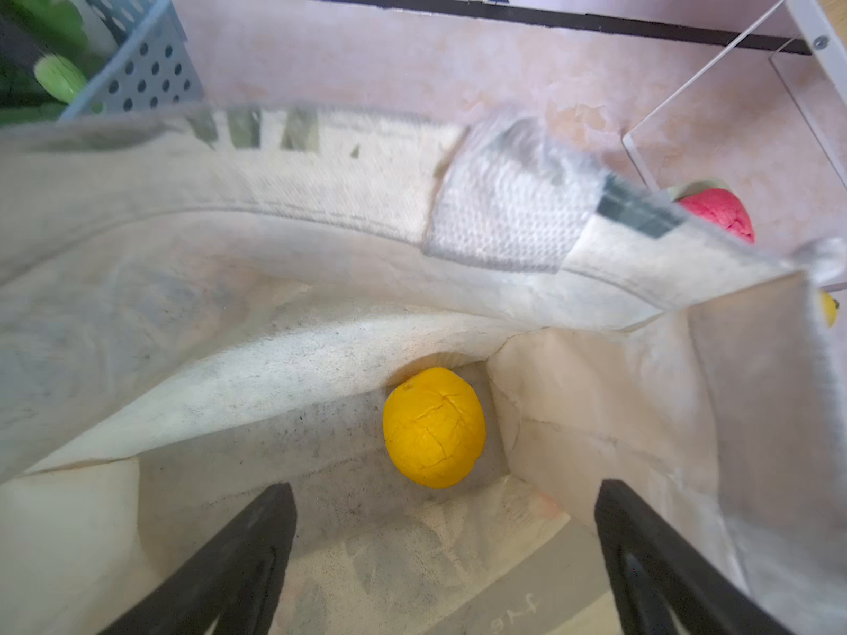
Pushing the grocery bag at column 199, row 276 to the wrinkled yellow fruit at column 435, row 428 moves it, in depth from the camera, farther
For it to be horizontally centred in the picture, the grocery bag at column 199, row 276 would have to travel to the right.
The horizontal direction the wrinkled yellow fruit at column 435, row 428 must move in the image to reach the blue perforated plastic basket at column 149, row 75 is left.
